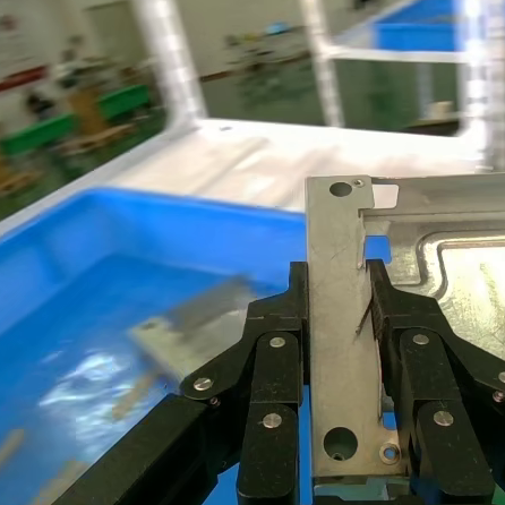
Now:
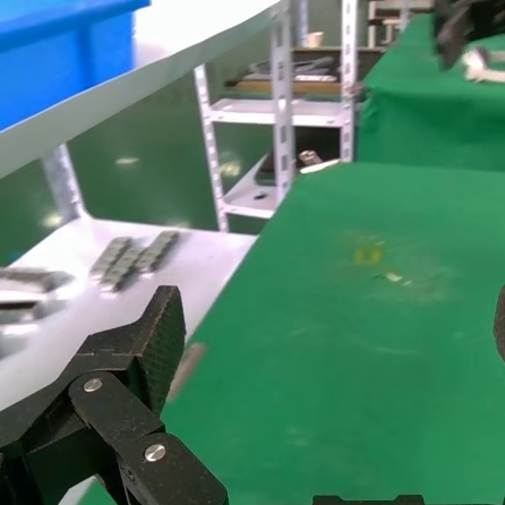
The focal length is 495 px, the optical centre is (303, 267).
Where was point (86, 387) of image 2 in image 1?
on the gripper
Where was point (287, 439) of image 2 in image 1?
out of view
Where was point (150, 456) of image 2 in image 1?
on the gripper
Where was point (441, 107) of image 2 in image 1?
out of view
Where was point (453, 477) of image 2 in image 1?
out of view
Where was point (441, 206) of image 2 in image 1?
out of view
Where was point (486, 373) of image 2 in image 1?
out of view
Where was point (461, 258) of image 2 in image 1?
out of view
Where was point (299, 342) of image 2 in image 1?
out of view
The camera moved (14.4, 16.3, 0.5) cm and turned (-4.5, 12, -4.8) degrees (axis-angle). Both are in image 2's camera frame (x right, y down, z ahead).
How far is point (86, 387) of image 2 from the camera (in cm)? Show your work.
Same point in image 1: it moves with the camera, so can't triangulate
Estimated depth ≈ 10.6 cm
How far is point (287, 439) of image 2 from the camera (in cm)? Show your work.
Same point in image 1: out of view, so can't triangulate
Estimated depth ≈ 40.1 cm
